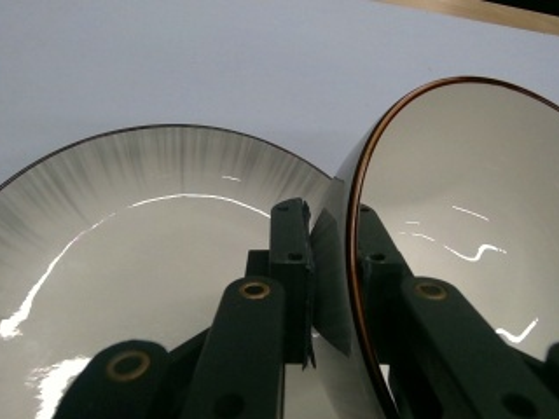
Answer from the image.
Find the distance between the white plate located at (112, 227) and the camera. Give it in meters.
0.171m
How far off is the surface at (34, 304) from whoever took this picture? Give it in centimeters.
14.6cm
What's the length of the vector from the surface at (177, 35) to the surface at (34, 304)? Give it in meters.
0.198m
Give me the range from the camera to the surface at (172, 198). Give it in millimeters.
185mm
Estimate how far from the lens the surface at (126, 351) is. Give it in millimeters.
58mm
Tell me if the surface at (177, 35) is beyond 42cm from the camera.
no
